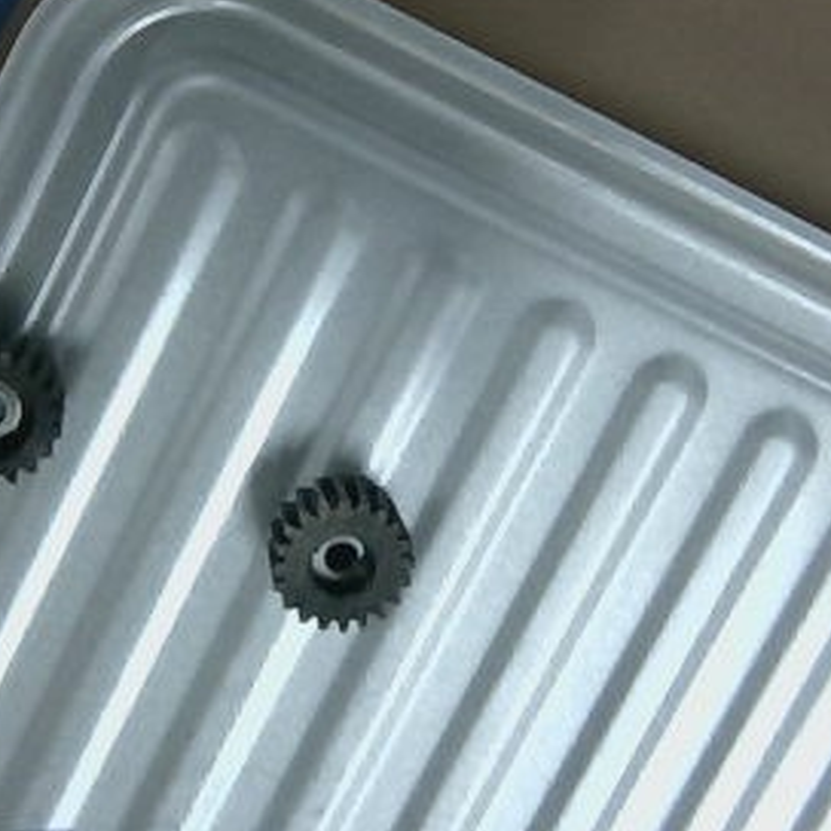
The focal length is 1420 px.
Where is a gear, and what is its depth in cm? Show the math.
Position in the image: (340, 545)
Endpoints: (305, 486), (369, 615)
Size in the image = √((369 − 305)² + (615 − 486)²) = 144 px
Actual size ≈ 2.1 cm
Distance from the camera = focal length × actual size / size in the image = 1420 × 2.1 / 144 = 20.7 cm
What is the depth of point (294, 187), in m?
0.21
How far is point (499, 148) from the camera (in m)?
0.21
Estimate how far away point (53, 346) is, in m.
0.21
